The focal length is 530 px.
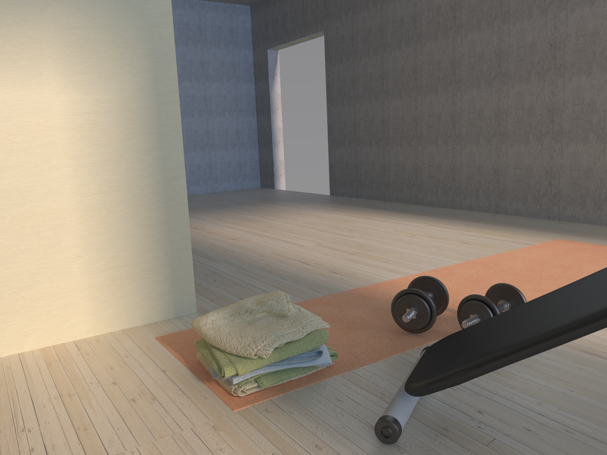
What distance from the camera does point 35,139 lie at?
194 cm

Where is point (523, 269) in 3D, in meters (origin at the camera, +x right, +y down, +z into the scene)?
(1.19, 0.23, 2.85)

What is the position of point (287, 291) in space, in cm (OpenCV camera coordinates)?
(-8, 32, 264)

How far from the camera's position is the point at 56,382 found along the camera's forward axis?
5.68 feet

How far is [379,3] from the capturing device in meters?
5.66

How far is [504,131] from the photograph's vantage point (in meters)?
4.58

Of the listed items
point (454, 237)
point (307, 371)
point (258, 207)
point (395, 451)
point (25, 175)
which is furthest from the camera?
point (258, 207)

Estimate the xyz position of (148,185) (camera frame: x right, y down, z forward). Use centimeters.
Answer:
(-64, -17, 219)

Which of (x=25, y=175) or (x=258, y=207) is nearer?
(x=25, y=175)

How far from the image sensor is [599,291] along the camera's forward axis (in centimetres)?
122

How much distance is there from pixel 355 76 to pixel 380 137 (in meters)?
0.83

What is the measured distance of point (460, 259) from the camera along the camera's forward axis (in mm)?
3127

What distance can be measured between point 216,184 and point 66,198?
238 inches

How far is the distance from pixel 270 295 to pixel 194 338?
417 millimetres

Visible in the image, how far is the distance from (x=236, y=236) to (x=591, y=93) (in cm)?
291

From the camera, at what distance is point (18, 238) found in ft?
6.39

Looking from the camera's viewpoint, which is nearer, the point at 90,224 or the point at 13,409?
the point at 13,409

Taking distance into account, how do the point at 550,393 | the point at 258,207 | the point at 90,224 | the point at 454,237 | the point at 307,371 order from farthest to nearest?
1. the point at 258,207
2. the point at 454,237
3. the point at 90,224
4. the point at 307,371
5. the point at 550,393

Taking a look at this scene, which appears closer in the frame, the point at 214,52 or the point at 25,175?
the point at 25,175

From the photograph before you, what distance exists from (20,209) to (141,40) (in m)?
0.81

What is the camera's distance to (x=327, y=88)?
6625 millimetres

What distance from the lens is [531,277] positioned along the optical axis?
2.68 m

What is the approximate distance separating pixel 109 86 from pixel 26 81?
0.95 ft
